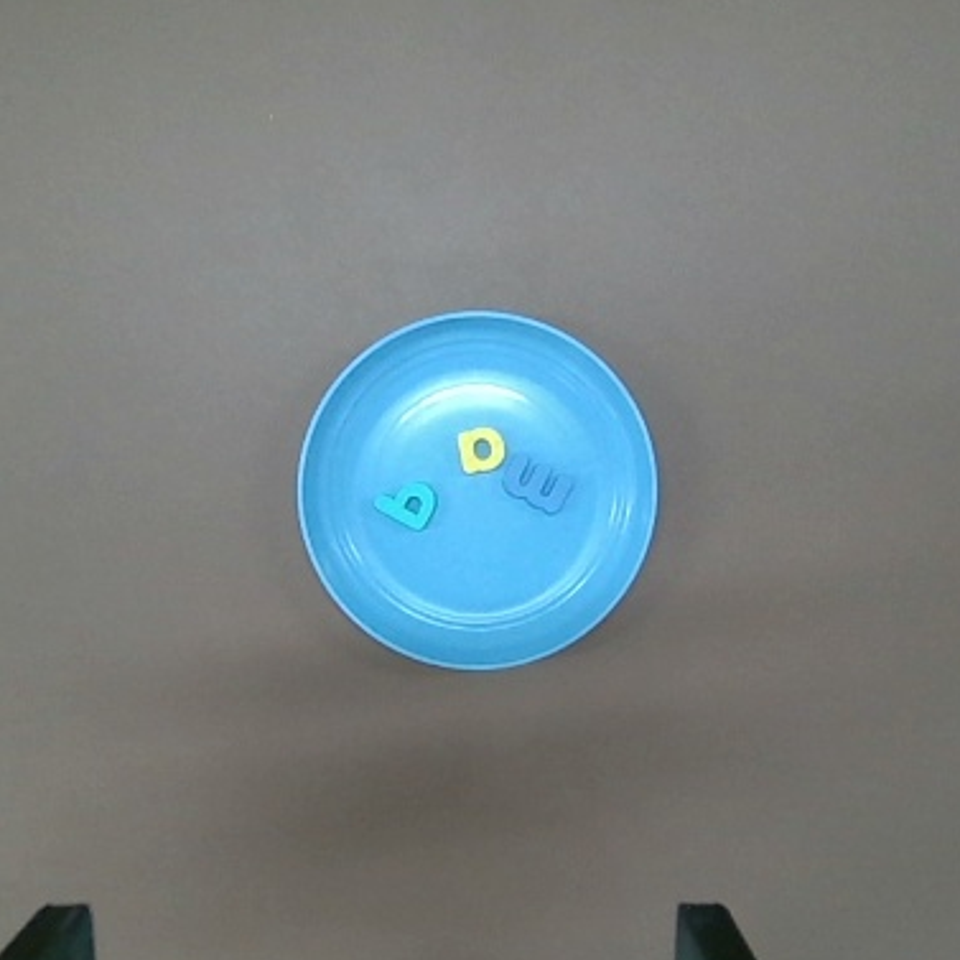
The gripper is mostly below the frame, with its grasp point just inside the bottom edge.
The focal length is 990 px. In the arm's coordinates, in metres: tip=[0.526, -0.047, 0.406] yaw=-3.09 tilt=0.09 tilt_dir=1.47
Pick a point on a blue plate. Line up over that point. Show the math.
Blue plate: at (482, 614)
Spot straight below the gripper: (442, 539)
Offset right in the picture: about 0.023 m
Offset up in the picture: about -0.044 m
Picture right, in the arm's axes = (cos(yaw), sin(yaw)) = (cos(-3.09), sin(-3.09)) = (-0.999, -0.052)
Picture up, in the arm's axes = (-sin(yaw), cos(yaw)) = (0.052, -0.999)
Move = offset right * picture right + offset up * picture up = 0.023 * (-0.999, -0.052) + (-0.044) * (0.052, -0.999) = (-0.025, 0.043) m
Target = tip + move = (0.526, -0.047) + (-0.025, 0.043) = (0.501, -0.004) m
Distance to move = sqrt((-0.025)^2 + 0.043^2) = 0.050 m
Lined up before the move (within 0.02 m)? 0.050 >= 0.02, so no
